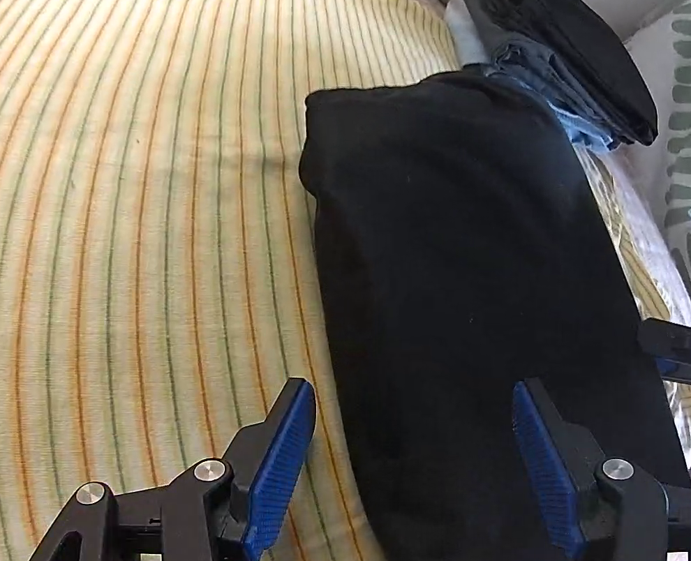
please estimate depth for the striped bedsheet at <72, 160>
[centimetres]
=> 12.9 centimetres
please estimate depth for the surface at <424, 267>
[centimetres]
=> 15.0 centimetres
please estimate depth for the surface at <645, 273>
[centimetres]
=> 33.2 centimetres
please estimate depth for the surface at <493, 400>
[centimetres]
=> 13.6 centimetres
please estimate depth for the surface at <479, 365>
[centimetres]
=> 14.1 centimetres
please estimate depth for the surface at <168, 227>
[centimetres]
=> 14.2 centimetres
